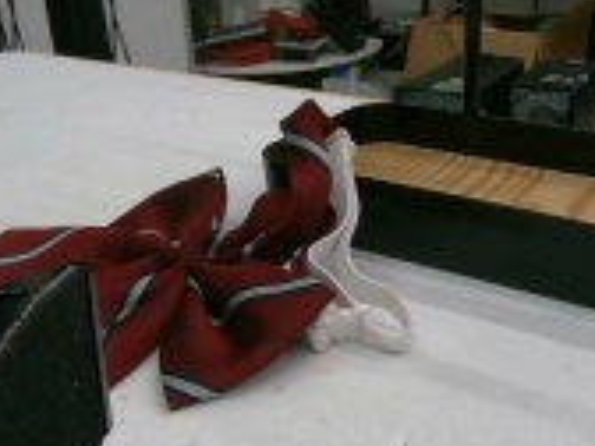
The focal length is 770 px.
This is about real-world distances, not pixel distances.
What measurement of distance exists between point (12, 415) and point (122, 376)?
158 millimetres

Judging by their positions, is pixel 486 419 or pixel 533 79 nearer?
pixel 486 419

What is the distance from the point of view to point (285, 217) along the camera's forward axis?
256 mm

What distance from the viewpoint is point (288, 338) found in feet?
0.73

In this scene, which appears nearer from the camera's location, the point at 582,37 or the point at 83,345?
the point at 83,345

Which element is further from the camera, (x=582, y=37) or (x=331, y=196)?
(x=582, y=37)

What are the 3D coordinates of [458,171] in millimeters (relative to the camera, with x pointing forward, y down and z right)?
(348, -23, 73)

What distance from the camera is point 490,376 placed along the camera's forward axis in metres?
0.22

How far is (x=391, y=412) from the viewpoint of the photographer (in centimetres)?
20.8

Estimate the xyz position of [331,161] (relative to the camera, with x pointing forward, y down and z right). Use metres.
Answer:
(0.263, -0.021, 0.012)

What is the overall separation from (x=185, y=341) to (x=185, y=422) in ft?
0.09

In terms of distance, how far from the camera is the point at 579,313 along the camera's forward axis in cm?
24.9

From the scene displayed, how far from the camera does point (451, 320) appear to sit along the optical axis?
0.25 metres

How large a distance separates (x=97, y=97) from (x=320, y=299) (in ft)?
1.20

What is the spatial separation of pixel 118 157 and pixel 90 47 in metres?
1.12

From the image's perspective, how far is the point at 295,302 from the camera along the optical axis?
8.93 inches

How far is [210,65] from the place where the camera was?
293.0 cm

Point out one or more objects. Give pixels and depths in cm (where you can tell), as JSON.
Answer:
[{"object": "tray", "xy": [579, 263], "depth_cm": 24.8}, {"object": "striped bow tie", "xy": [136, 281]}, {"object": "white clasp", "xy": [352, 274], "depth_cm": 25.3}]
